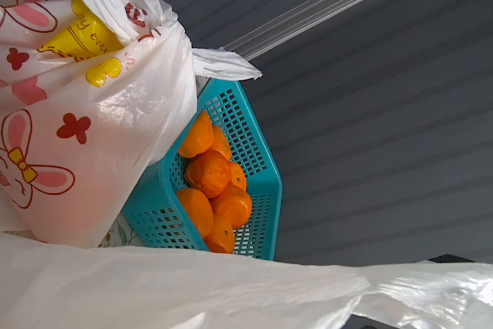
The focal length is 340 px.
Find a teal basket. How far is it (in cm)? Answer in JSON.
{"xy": [155, 214], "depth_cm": 38.8}
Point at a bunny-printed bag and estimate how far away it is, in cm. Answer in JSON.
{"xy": [70, 93], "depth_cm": 26.0}
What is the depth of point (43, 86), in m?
0.26
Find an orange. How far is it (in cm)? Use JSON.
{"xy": [204, 214], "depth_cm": 49.2}
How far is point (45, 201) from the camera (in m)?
0.28
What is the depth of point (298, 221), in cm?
75.3
